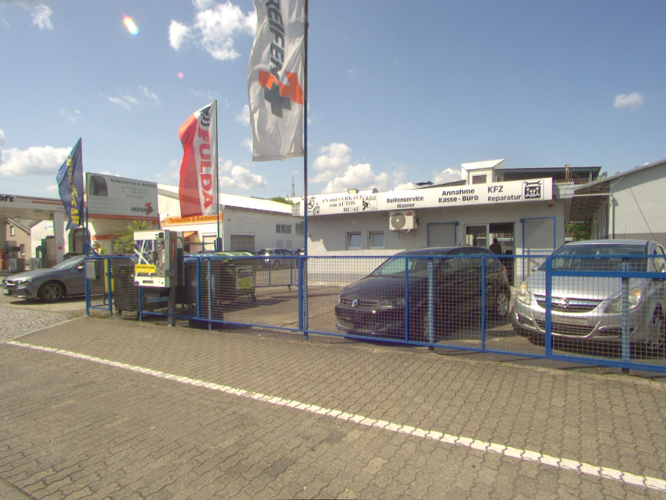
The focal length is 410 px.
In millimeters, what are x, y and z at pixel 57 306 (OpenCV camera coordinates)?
(-7559, 1474, 10954)

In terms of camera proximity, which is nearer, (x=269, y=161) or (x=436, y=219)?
(x=269, y=161)

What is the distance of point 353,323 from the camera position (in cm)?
618

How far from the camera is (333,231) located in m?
16.8

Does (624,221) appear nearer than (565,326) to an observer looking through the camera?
No

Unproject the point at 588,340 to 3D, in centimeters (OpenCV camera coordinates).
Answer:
(309, 105, 503)

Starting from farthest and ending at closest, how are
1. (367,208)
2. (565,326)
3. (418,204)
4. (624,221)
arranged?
(624,221), (367,208), (418,204), (565,326)

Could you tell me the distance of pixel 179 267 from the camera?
7.78 meters

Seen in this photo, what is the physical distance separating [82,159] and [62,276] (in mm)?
6887

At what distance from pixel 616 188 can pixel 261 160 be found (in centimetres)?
3031

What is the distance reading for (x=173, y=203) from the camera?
32.6 metres

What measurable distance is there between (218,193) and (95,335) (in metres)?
6.93

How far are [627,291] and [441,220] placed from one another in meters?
10.00

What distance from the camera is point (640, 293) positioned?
4.30 m

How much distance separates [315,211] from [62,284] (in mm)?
8981

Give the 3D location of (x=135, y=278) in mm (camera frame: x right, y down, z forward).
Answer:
(-4148, 562, 8455)

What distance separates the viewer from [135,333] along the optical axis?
273 inches

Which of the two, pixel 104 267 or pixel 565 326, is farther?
pixel 104 267

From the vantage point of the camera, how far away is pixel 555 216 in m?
12.9

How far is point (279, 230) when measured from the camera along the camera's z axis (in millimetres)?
35877

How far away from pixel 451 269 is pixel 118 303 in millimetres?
7092

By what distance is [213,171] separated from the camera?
1298 centimetres

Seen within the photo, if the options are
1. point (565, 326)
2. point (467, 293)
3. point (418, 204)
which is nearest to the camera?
point (467, 293)
